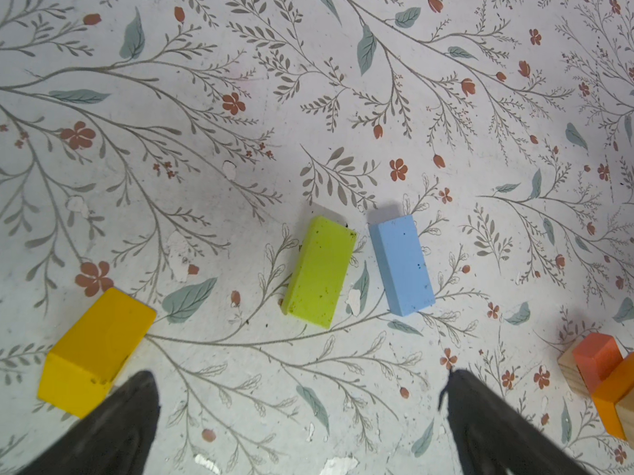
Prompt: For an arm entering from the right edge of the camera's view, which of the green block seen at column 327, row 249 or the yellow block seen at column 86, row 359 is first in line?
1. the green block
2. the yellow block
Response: 1.

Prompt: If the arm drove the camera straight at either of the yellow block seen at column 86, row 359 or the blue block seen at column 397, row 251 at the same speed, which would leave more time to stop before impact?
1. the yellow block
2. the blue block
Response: 2.

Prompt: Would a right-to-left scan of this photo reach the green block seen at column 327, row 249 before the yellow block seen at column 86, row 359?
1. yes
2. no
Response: 1.

